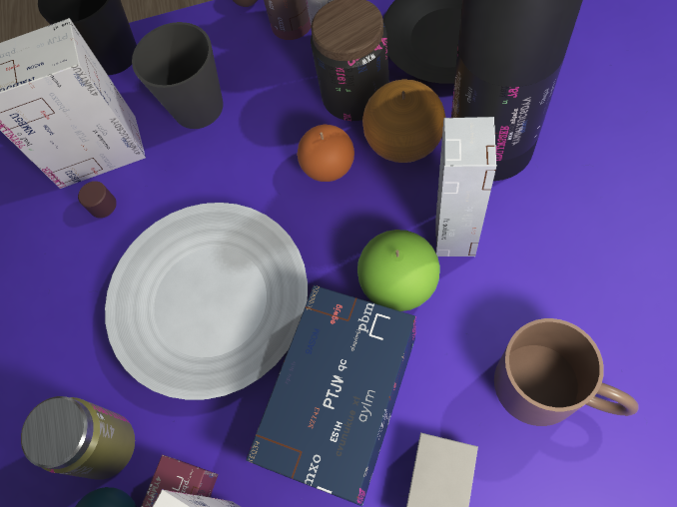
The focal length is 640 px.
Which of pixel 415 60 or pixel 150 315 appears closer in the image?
pixel 150 315

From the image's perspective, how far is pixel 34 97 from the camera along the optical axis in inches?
23.24

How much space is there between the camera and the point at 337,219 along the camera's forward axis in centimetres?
66.8

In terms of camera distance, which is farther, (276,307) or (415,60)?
(415,60)

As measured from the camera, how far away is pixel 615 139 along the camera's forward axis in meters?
0.671

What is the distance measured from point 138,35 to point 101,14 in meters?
0.112

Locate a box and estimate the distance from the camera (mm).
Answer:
(441, 483), 519 mm

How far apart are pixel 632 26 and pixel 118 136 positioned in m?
0.579

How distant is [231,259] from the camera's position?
2.158 feet

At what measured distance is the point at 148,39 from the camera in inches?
26.58

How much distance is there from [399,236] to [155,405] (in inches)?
11.13

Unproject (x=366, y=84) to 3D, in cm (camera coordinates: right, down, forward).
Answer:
(2.9, -17.3, 65.4)

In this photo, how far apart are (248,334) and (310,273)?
3.41 inches

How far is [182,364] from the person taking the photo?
0.614m

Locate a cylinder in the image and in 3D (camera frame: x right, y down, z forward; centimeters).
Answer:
(97, 200), at (-25.6, -5.7, 67.3)

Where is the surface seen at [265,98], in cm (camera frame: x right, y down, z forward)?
(-8.5, -18.0, 73.9)

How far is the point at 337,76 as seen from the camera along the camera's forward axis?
640 mm

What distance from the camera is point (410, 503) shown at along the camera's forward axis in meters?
0.515

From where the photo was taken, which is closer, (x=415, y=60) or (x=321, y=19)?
(x=321, y=19)

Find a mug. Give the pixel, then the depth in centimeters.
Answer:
(554,375), 58.0 centimeters
